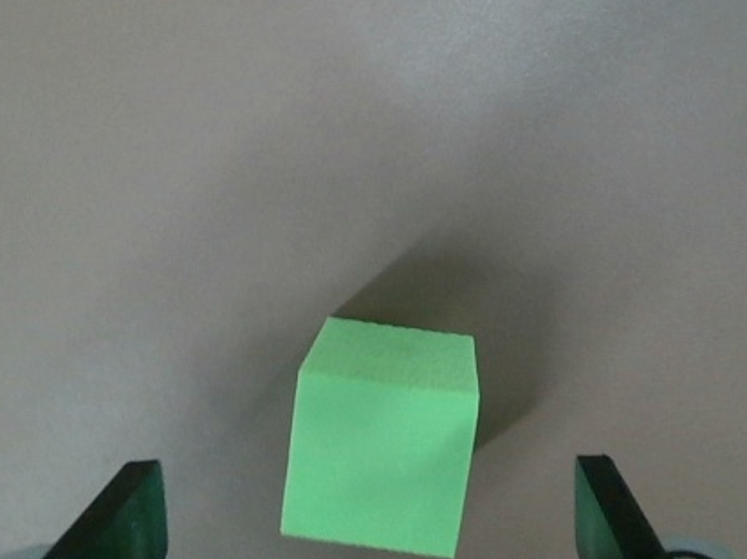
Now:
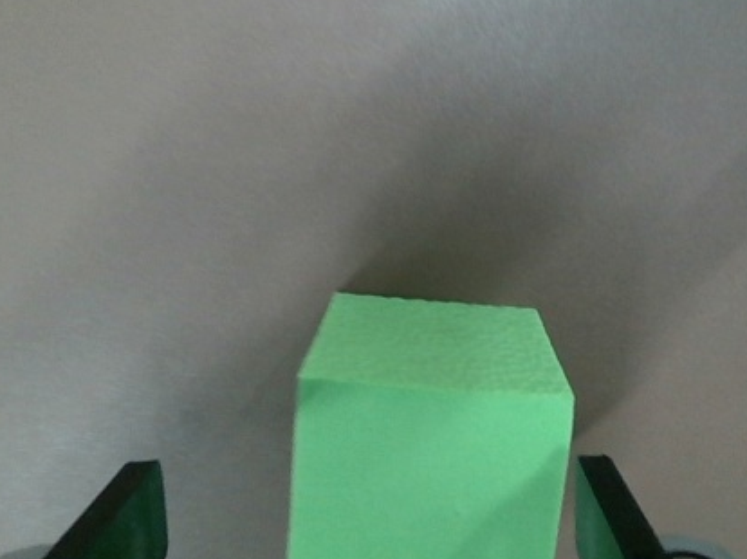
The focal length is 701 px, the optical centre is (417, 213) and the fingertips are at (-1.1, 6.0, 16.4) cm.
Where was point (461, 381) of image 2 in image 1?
[406, 382]
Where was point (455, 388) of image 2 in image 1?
[401, 386]
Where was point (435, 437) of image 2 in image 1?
[387, 418]
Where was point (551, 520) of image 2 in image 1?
[461, 479]
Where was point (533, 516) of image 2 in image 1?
[449, 476]
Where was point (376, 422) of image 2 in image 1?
[348, 406]
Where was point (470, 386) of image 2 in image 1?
[411, 386]
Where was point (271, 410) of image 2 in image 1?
[278, 398]
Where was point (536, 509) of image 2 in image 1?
[452, 471]
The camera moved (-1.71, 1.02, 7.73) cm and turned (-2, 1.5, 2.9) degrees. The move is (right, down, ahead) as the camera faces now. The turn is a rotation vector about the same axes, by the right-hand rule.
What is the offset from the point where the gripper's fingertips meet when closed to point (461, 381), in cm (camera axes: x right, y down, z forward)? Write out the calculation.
Same point in image 1: (406, 382)
Lens distortion: small
Without the rotation = (406, 382) rotated by (2, -1.5, -2.9) degrees = (396, 357)
Shift in x = 396 - 461 = -65 px
Pixels from centre = 396 - 417 = -21 px
Depth = (focal length * move right - pixels from centre * move ahead) / shift = (701 * (-1.71) - (-21) * 7.73) / (-65) = (-1198.71 - (-162.33)) / (-65) = -1036.38 / (-65) = 15.9 cm
Right of the camera = (x - centre x) * depth / focal length = (461 - 417) * 15.9 / 701 = 1.0 cm
Down from the camera = (y - centre y) * depth / focal length = (381 - 213) * 15.9 / 701 = 3.8 cm
Offset = (right, down, depth) - fingertips = (1.0, 3.8, 15.9) - (-1.1, 6.0, 16.4) = (2.1, -2.2, -0.5) cm
Would the fingertips close on that exact spot? no
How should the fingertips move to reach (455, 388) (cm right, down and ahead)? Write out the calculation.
Same point in image 1: (401, 386)
Lens distortion: small
Without the rotation = (401, 386) rotated by (2, -1.5, -2.9) degrees = (391, 361)
Shift in x = 391 - 455 = -64 px
Pixels from centre = 391 - 417 = -26 px
Depth = (focal length * move right - pixels from centre * move ahead) / shift = (701 * (-1.71) - (-26) * 7.73) / (-64) = (-1198.71 - (-200.98)) / (-64) = -997.73 / (-64) = 15.6 cm
Right of the camera = (x - centre x) * depth / focal length = (455 - 417) * 15.6 / 701 = 0.8 cm
Down from the camera = (y - centre y) * depth / focal length = (388 - 213) * 15.6 / 701 = 3.9 cm
Offset = (right, down, depth) - fingertips = (0.8, 3.9, 15.6) - (-1.1, 6.0, 16.4) = (1.9, -2.1, -0.8) cm
Would the fingertips close on that exact spot? no
